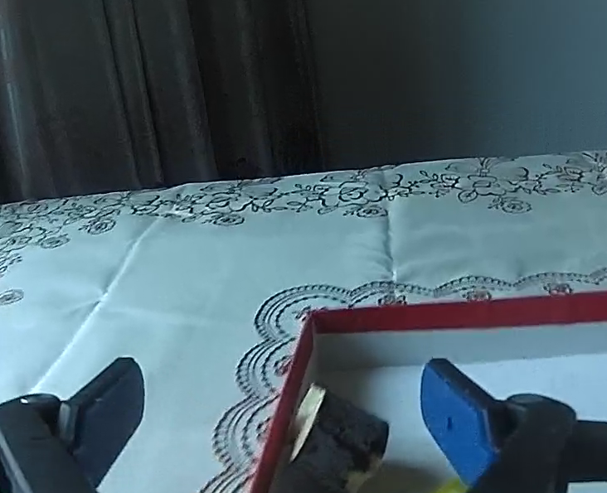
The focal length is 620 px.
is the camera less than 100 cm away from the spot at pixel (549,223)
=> Yes
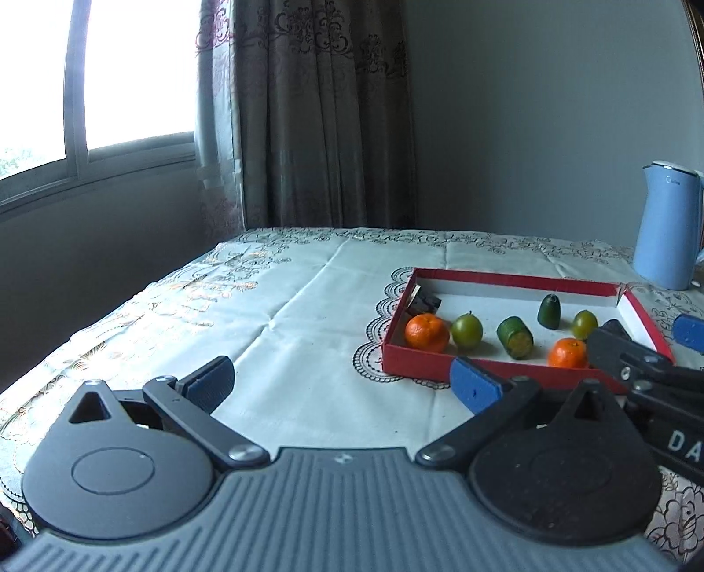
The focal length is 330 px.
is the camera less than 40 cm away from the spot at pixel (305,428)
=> Yes
